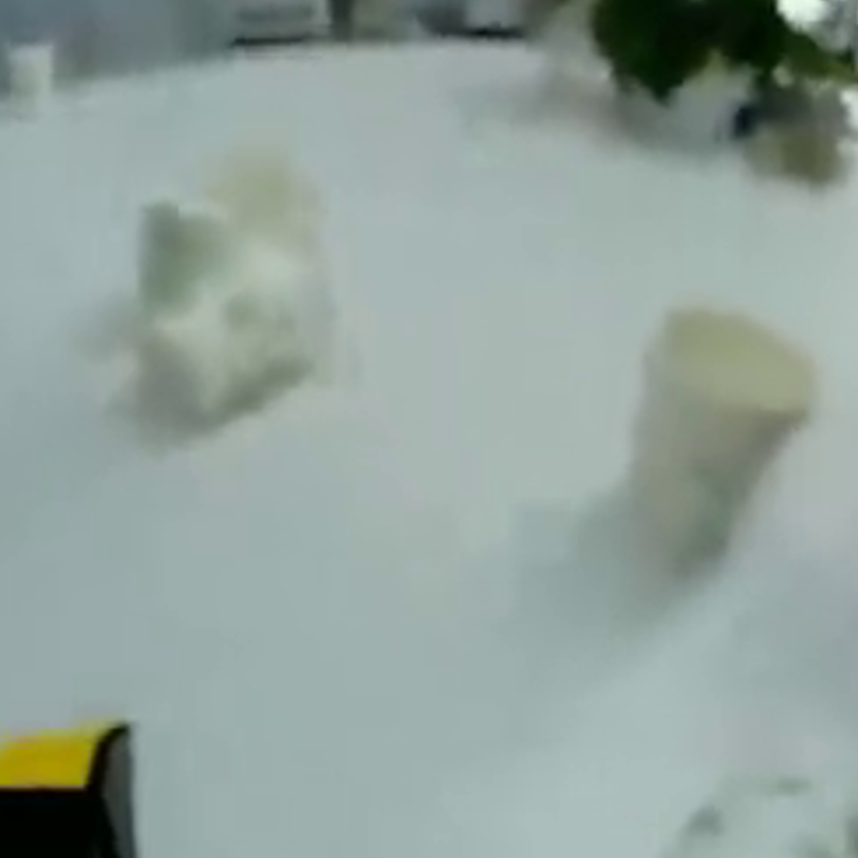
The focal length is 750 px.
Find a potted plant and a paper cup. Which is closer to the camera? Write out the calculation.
Potted plant: pixel (695, 40), depth: about 81.7 cm
Paper cup: pixel (681, 499), depth: about 30.8 cm
Comparison: 30.8 < 81.7
Closer: paper cup
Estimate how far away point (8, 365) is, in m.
0.352
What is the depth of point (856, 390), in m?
0.486
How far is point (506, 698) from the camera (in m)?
0.259
